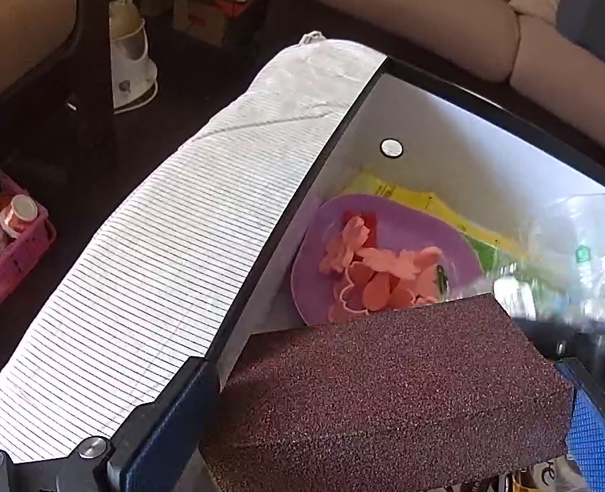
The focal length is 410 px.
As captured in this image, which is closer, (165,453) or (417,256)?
(165,453)

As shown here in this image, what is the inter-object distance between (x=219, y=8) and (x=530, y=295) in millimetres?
1242

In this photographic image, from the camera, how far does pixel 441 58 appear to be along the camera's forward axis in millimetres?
887

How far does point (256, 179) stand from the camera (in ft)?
1.12

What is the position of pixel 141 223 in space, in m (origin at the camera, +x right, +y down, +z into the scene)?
(-0.124, -0.016, 0.296)

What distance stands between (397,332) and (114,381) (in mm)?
185

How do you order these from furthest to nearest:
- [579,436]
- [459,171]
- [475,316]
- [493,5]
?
[493,5]
[459,171]
[475,316]
[579,436]

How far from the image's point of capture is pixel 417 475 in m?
0.09

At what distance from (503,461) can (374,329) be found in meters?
0.06

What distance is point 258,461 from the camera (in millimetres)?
88

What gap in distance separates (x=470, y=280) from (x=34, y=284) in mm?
724

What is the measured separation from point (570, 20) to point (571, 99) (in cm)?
39.5

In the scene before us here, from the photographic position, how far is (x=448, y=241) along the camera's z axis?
29.2 centimetres

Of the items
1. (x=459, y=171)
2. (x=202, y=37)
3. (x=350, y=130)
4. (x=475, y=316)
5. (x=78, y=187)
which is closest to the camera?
(x=475, y=316)

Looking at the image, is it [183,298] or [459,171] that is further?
[459,171]

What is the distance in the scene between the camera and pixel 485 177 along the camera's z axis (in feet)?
1.04

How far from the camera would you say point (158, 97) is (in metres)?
1.02

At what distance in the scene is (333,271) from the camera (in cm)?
25.3

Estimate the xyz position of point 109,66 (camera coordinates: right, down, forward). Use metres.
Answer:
(-0.431, -0.374, 0.752)

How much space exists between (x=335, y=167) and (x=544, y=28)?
114.0 centimetres

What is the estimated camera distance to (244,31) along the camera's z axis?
116.6 centimetres

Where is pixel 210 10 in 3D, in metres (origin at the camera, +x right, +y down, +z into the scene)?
(-0.321, -0.724, 1.117)

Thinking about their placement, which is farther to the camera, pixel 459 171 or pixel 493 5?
pixel 493 5
